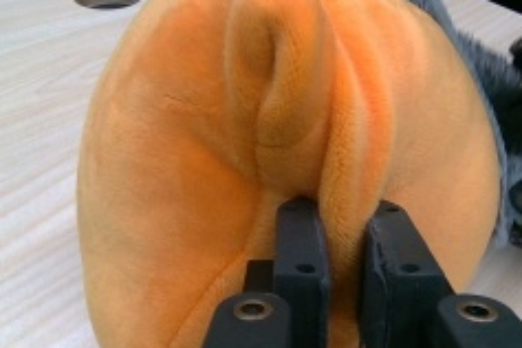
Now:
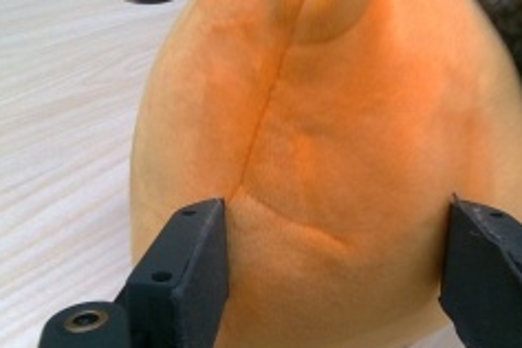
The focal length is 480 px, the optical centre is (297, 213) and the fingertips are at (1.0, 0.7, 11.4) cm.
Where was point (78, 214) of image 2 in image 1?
[30, 226]
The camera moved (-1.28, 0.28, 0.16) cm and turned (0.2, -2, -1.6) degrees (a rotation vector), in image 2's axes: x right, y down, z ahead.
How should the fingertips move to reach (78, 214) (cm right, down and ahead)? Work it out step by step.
In image 1: (30, 226)
Lens distortion: small
Without the rotation = (30, 226) rotated by (-0.2, 2, 1.6) degrees = (51, 220)
Shift in x = 51 − 78 = -27 px
Pixels from centre = 51 − 297 = -246 px
Depth = (focal length × move right − pixels from centre × move ahead) ÷ shift = (480 × (-1.28) − (-246) × 0.16) ÷ (-27) = (-614.4 − (-39.36)) ÷ (-27) = -575.04 ÷ (-27) = 21.3 cm
Right of the camera = (x − centre x) × depth ÷ focal length = (78 − 297) × 21.3 ÷ 480 = -9.7 cm
Down from the camera = (y − centre y) × depth ÷ focal length = (214 − 213) × 21.3 ÷ 480 = 0.0 cm
Offset = (right, down, depth) − fingertips = (-9.7, 0.0, 21.3) − (1.0, 0.7, 11.4) = (-10.7, -0.7, 9.9) cm
Between the fingers? no
